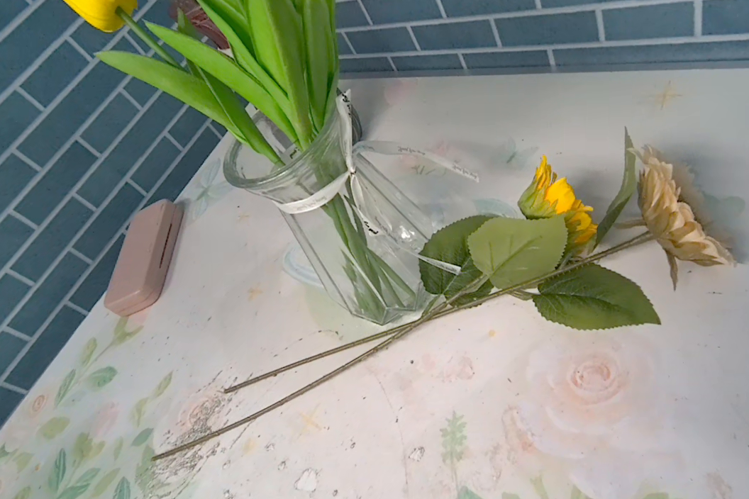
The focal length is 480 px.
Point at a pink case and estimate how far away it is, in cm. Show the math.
Location: (151, 238)
Opposite edges: (125, 315), (166, 200)
Size in pixels = sqrt((166 - 125)^2 + (315 - 200)^2) = 122 px
Real size: about 16.1 cm
Depth = focal length * real size / size in pixels = 480 * 16.1 / 122 = 63.3 cm
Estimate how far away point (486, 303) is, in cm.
41.4
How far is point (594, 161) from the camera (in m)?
0.447
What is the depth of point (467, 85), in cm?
58.8
